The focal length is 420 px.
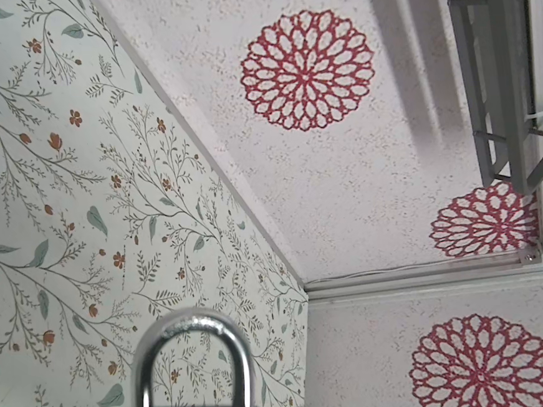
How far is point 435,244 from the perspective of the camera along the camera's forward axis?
814mm

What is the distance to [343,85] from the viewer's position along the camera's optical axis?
594 millimetres

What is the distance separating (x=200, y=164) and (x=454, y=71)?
0.341m

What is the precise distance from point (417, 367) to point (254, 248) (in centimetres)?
35.4

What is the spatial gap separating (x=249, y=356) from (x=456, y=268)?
81.4cm

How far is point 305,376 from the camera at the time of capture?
779 millimetres

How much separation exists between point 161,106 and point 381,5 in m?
0.285

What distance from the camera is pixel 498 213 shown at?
74.3 cm

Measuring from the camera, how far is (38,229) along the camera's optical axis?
1.095ft

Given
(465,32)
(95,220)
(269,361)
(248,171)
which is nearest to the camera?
(95,220)

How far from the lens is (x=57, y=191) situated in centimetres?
36.0

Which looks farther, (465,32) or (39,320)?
(465,32)

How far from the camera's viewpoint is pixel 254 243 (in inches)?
27.81

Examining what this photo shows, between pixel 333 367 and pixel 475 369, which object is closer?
pixel 475 369

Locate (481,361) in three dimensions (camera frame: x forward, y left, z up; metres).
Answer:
(0.748, -0.334, -0.244)

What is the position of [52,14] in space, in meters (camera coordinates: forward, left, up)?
(0.403, 0.224, 0.181)

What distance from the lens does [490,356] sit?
2.448 ft
